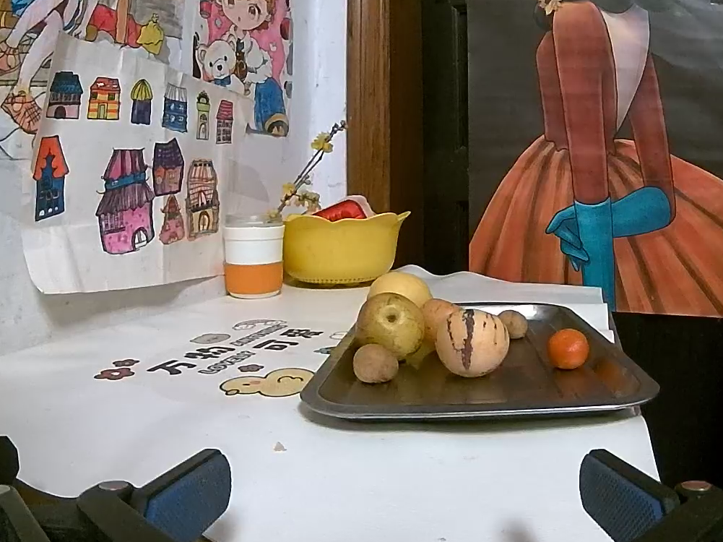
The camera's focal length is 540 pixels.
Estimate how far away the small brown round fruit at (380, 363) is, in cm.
36.4
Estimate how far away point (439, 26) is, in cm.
103.5
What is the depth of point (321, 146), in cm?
73.4
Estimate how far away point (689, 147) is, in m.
0.932
